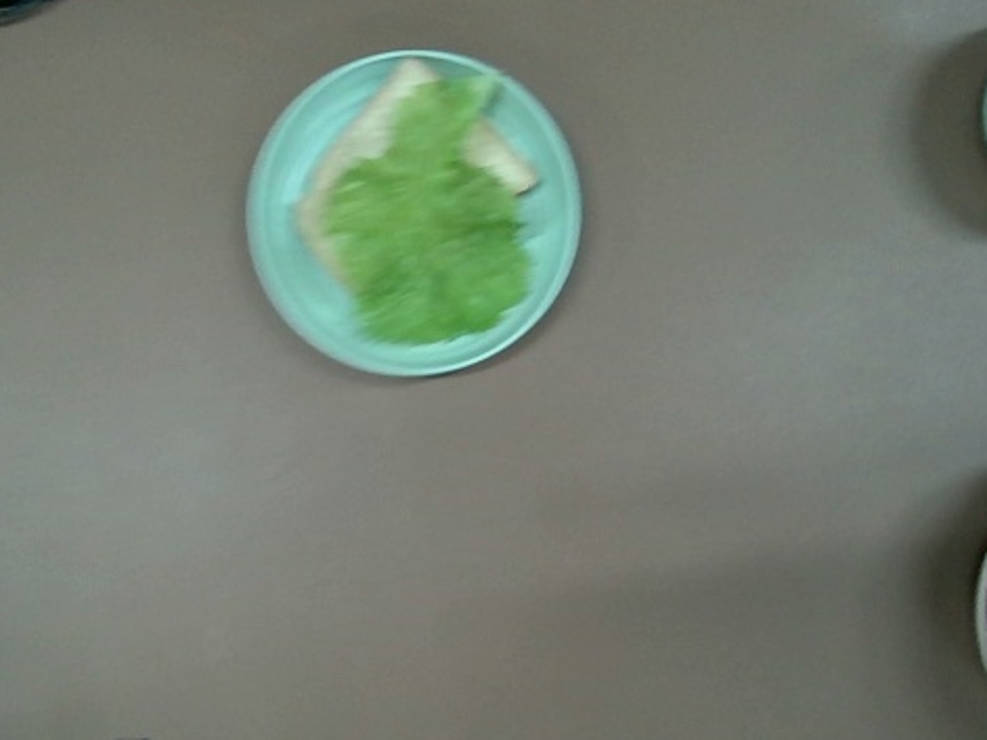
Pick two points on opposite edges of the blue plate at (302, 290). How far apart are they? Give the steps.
Physical size ≈ 20.5 cm
Opposite edges: (248, 213), (579, 213)
Size in pixels = 579 - 248 = 331 px
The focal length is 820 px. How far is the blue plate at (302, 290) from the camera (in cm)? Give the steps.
Distance from the camera = focal length * physical size / size in pixels = 820 * 20.5 / 331 = 50.8 cm
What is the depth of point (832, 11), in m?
0.516
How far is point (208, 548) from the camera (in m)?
0.527
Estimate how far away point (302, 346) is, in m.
0.523
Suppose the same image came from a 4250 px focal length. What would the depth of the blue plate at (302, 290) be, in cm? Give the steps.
Distance from the camera = focal length * physical size / size in pixels = 4250 * 20.5 / 331 = 263.2 cm
